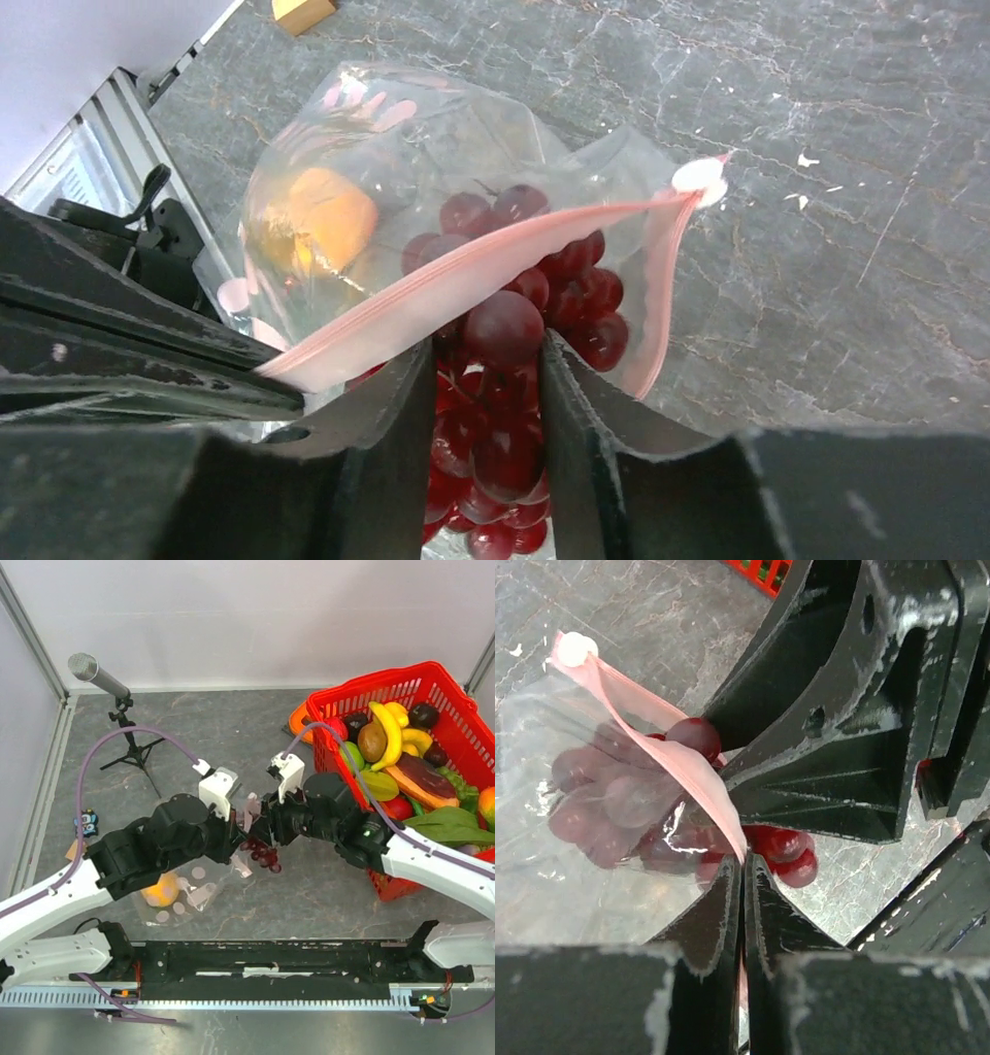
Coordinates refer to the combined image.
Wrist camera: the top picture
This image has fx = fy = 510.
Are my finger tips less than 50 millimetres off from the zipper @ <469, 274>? Yes
